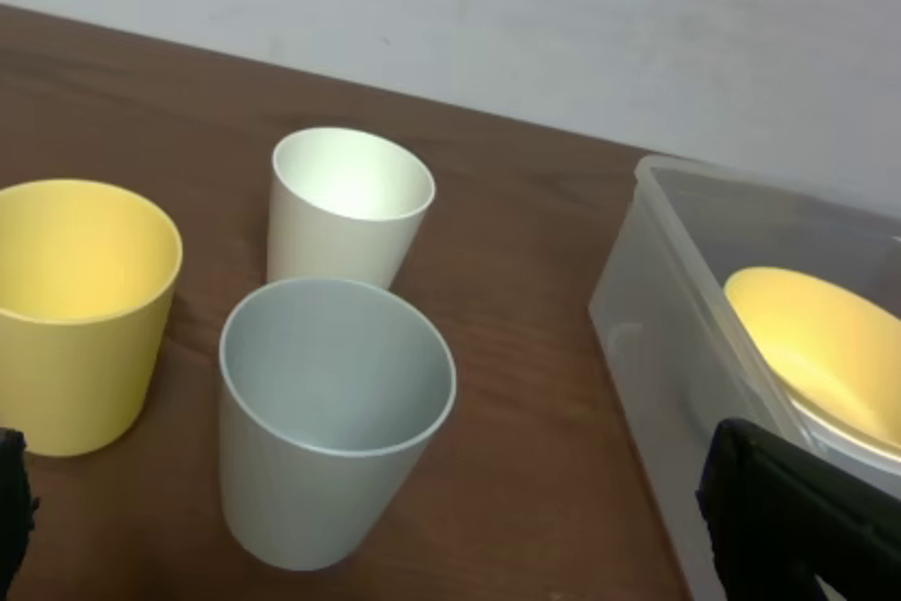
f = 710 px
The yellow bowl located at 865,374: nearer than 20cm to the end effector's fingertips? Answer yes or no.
no
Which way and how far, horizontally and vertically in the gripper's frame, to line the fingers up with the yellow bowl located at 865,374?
The in-plane displacement from the gripper axis to the yellow bowl located at 865,374 amounts to 26.1cm to the right and 15.8cm down.
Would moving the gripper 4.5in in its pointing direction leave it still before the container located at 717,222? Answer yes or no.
yes
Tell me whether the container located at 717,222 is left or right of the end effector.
For alignment with the container located at 717,222, the direction of travel is right.
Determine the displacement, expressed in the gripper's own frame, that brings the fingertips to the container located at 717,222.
Measured from the fingertips in the end effector's frame, the container located at 717,222 lies 19.7cm to the right, 9.9cm down and 26.7cm forward.
